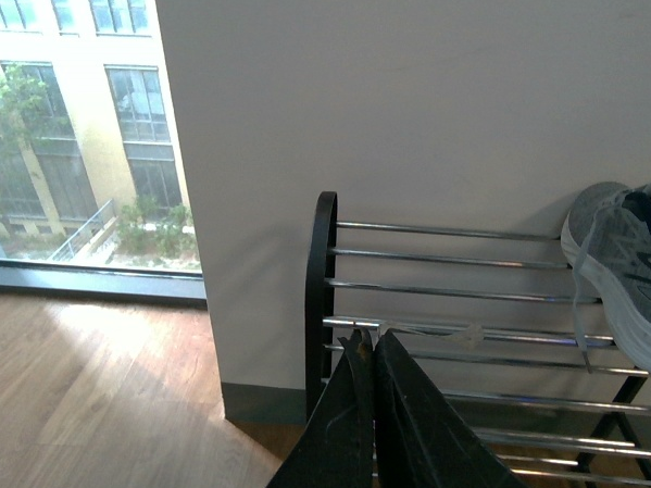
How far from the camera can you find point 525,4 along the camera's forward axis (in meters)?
0.40

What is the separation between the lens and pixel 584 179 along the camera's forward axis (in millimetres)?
489

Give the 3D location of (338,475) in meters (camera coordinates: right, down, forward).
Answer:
(0.002, 0.033, 0.061)

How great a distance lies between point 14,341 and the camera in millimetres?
1021

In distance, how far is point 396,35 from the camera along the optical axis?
0.43m

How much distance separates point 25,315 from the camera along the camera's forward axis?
109.6cm

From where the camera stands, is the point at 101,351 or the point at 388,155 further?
the point at 101,351

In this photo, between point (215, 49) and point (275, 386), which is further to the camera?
point (275, 386)

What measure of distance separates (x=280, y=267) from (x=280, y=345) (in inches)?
6.19

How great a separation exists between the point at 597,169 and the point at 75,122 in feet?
3.33

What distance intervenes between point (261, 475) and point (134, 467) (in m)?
0.23

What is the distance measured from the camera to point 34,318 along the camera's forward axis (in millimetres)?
1089

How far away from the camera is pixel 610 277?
0.36 metres

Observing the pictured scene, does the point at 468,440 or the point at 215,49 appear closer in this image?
the point at 468,440

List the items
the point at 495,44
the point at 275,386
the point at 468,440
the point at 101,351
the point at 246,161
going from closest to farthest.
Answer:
the point at 468,440
the point at 495,44
the point at 246,161
the point at 275,386
the point at 101,351

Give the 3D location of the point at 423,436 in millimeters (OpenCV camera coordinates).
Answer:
(15, 29, 65)

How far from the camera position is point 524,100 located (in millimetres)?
452

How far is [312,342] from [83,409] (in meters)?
0.72

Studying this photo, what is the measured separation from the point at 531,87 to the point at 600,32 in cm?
7.3

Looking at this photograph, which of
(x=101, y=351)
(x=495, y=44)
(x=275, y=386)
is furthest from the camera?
(x=101, y=351)

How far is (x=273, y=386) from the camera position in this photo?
0.77 metres

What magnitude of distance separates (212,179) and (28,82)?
0.67 metres

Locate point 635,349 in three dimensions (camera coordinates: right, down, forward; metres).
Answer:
(0.242, 0.082, 0.332)
